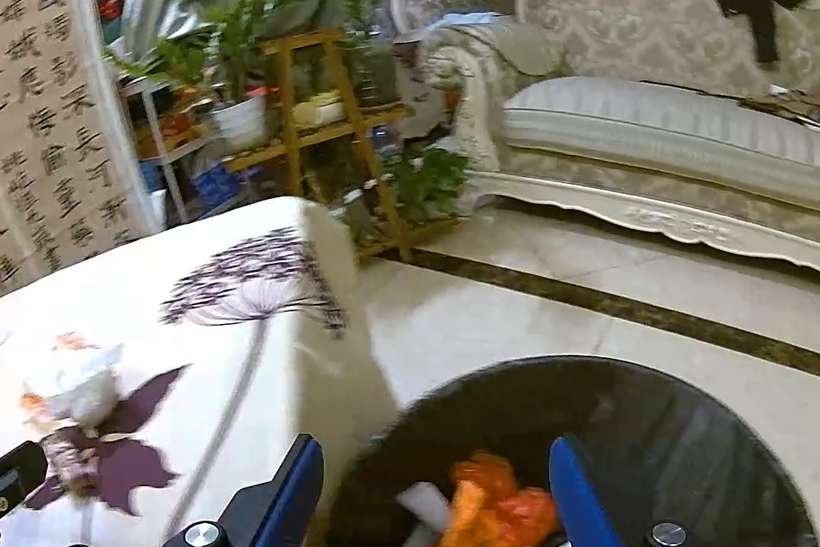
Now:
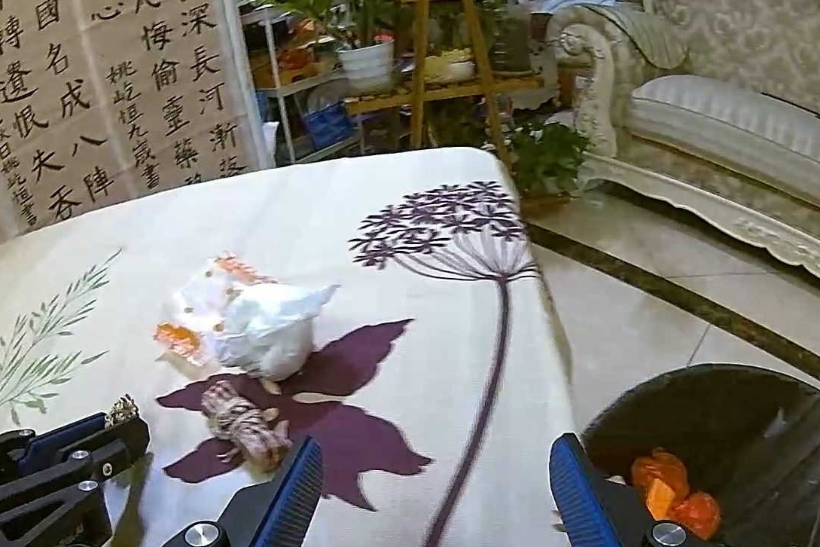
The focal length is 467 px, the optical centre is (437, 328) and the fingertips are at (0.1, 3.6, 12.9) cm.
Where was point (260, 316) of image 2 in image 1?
[67, 376]
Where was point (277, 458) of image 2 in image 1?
[83, 483]
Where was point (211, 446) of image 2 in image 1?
[51, 481]
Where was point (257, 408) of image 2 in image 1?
[76, 449]
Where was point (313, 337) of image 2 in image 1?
[118, 388]
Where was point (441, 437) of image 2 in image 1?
[190, 456]
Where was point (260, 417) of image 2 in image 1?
[77, 455]
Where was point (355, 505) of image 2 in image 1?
[128, 513]
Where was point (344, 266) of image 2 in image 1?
[151, 326]
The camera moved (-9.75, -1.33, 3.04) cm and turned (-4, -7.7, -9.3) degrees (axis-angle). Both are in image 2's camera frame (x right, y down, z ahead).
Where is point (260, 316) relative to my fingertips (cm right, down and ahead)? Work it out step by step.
In image 1: (67, 376)
Lens distortion: too large to triangulate
Depth ≈ 18.6 cm
Right of the camera ≈ -7.4 cm
Down from the camera ≈ -0.5 cm
From the fingertips = (right, down, depth) − fingertips = (-7.4, -0.5, 18.6) − (0.1, 3.6, 12.9) = (-7.5, -4.1, 5.7) cm
Between the fingers? no
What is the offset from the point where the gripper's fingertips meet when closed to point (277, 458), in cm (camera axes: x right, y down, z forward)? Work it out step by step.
In image 1: (83, 483)
Lens distortion: too large to triangulate
Depth ≈ 16.8 cm
Right of the camera ≈ -6.2 cm
Down from the camera ≈ 5.0 cm
From the fingertips = (right, down, depth) − fingertips = (-6.2, 5.0, 16.8) − (0.1, 3.6, 12.9) = (-6.3, 1.4, 3.9) cm
Between the fingers? no
